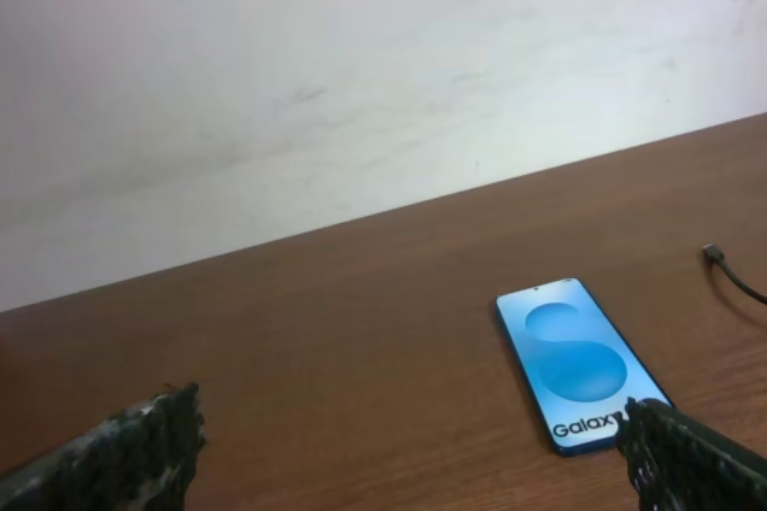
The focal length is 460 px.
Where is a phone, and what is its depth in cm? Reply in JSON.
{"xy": [584, 371], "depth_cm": 30.8}
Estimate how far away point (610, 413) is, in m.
0.276
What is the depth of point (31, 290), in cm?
62.9
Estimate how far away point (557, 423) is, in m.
0.279
